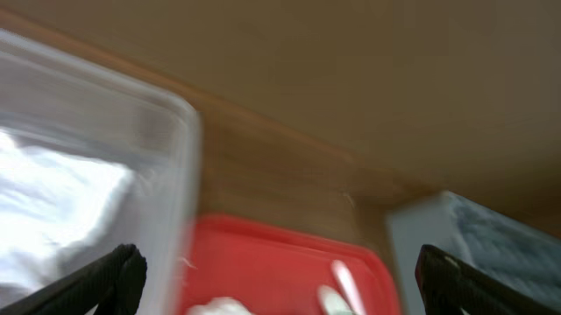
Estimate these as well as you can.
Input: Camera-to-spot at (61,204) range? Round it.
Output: 22 centimeters or so.
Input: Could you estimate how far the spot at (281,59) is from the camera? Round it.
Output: About 34 centimeters.
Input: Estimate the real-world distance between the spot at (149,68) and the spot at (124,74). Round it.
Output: roughly 3 centimeters
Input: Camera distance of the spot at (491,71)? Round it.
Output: Roughly 36 centimeters.
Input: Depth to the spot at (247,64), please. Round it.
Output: It's about 34 centimeters away.
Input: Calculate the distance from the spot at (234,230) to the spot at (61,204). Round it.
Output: Straight line: 16 centimeters.
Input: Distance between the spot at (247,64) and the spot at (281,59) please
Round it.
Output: About 4 centimeters apart.
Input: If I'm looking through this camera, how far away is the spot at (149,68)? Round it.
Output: Roughly 35 centimeters.
